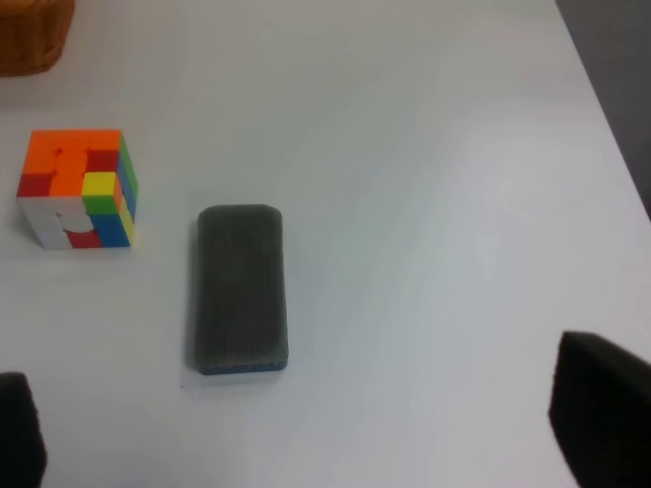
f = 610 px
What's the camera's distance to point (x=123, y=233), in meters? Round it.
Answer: That's 0.31m.
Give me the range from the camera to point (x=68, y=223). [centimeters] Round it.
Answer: 31cm, roughly.
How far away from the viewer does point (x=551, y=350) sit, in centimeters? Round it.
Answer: Close to 30cm.
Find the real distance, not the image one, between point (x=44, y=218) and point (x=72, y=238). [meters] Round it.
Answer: They're about 0.02m apart.
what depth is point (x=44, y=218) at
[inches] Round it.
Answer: About 12in.
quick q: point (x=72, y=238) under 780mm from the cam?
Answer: Yes.
